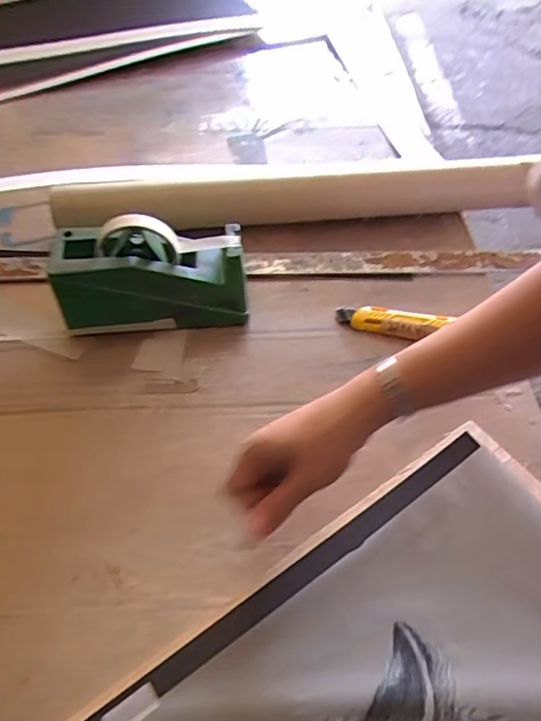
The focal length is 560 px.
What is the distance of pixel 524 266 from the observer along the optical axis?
0.693 metres

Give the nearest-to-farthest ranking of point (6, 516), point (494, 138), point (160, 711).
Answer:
point (160, 711)
point (6, 516)
point (494, 138)

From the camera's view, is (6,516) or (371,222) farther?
(371,222)

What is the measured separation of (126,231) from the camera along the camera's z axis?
0.570m

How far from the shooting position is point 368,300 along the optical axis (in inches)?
26.74

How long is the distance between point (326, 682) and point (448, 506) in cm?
17.5

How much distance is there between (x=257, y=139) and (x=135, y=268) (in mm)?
420

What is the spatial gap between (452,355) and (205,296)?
287 millimetres

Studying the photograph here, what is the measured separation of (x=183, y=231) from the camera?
0.732m

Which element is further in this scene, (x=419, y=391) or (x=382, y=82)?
(x=382, y=82)

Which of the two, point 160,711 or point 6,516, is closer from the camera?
point 160,711

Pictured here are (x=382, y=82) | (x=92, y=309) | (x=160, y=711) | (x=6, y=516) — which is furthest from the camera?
(x=382, y=82)

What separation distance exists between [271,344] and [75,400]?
0.214 m

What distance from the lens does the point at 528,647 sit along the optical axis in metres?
0.432

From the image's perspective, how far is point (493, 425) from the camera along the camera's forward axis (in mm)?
566

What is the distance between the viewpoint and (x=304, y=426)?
1.346ft

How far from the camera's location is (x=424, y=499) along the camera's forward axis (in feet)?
1.600

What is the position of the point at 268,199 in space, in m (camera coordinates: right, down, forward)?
(-0.003, -0.204, 0.711)

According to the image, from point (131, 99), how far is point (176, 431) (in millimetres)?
667

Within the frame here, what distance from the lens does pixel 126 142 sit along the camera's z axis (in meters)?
0.872

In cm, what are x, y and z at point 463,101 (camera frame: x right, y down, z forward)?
(84.7, -113.4, 246.2)

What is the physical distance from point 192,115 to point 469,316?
67.0 cm

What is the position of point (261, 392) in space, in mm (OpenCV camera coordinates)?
(-9, 33, 584)
